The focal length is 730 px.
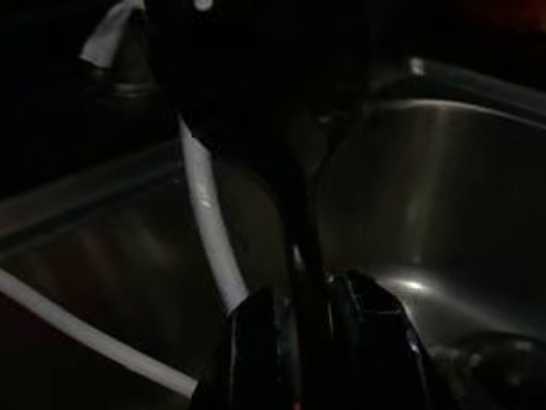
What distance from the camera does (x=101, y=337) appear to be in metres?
0.41

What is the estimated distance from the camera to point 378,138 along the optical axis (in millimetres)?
577

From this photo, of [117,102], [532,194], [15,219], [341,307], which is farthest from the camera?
[532,194]

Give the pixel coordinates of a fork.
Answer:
[213,8]

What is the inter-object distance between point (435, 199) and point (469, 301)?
3.65 inches

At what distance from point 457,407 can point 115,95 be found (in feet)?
1.42

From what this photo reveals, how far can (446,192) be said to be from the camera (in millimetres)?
607

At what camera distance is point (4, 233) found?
388 mm

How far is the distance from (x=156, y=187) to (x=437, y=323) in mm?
290

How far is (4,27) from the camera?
0.47 m

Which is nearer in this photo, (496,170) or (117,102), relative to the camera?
(117,102)

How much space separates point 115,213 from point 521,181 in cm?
32.4

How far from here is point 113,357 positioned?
16.18 inches

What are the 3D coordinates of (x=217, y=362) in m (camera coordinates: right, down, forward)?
(-0.007, 0.019, 0.087)

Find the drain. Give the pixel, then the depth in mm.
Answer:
[518,401], 484 mm

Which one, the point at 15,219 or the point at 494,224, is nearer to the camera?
the point at 15,219

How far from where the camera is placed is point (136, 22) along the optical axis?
0.45m

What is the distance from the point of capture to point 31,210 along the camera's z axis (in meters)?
0.40

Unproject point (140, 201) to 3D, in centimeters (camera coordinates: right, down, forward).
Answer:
(-8.1, -0.2, 44.0)
